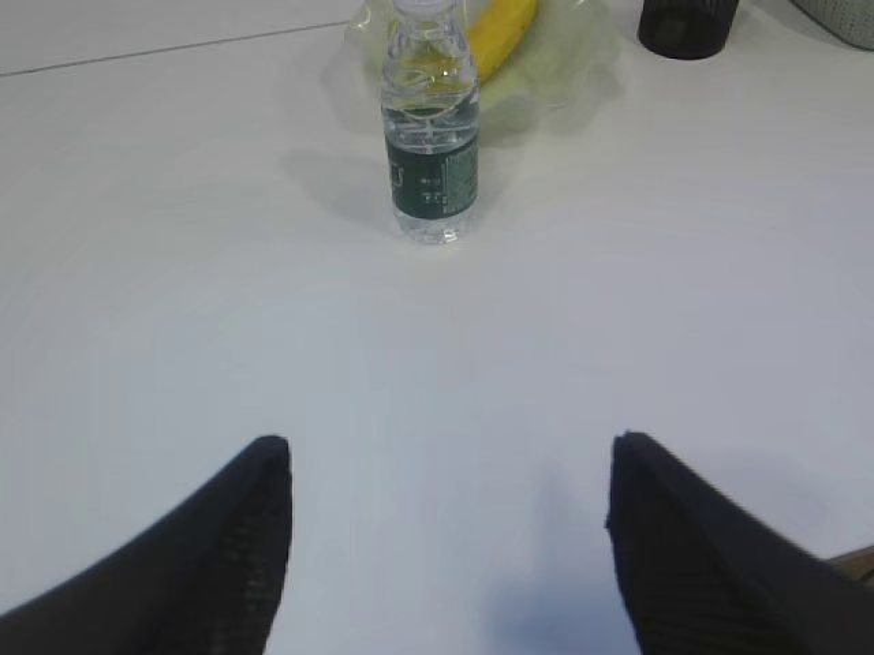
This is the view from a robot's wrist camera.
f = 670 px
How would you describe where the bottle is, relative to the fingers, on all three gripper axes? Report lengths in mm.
8 millimeters to the left / 61 millimeters up / 290 millimeters forward
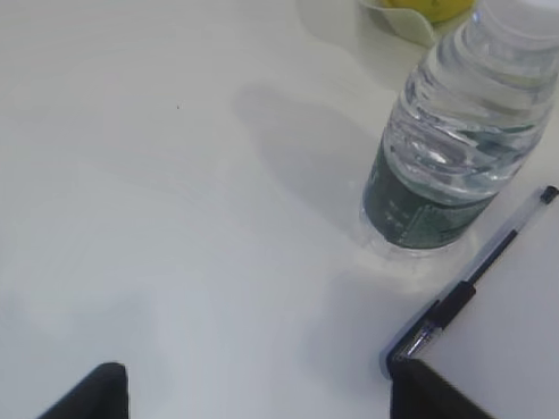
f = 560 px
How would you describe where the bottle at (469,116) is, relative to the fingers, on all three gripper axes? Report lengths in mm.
77 millimeters to the right / 46 millimeters up / 108 millimeters forward
